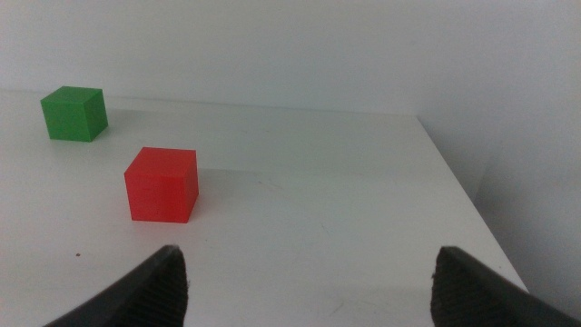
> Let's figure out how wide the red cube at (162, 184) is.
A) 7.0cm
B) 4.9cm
A
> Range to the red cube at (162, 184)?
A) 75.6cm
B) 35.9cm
B
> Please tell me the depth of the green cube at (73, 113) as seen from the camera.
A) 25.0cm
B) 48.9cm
B
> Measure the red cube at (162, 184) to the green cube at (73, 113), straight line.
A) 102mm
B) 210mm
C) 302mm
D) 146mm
B
